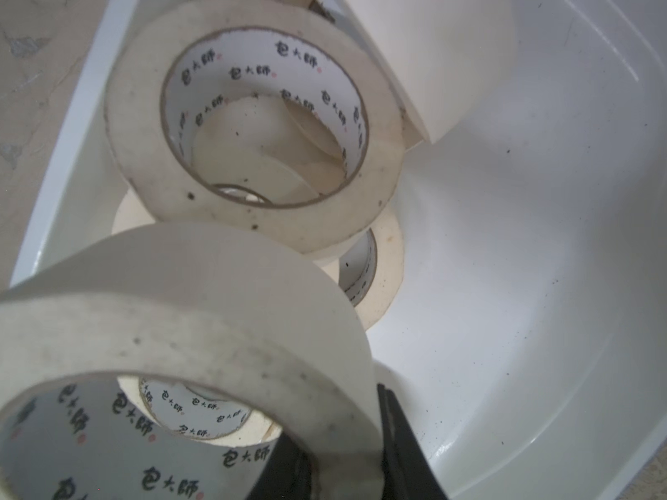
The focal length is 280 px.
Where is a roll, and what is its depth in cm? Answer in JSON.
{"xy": [221, 51], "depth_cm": 12.6}
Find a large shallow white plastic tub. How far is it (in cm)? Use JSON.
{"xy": [566, 320], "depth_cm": 23.8}
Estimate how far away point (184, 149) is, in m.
0.13
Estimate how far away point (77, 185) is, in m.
0.13
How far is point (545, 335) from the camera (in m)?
0.24
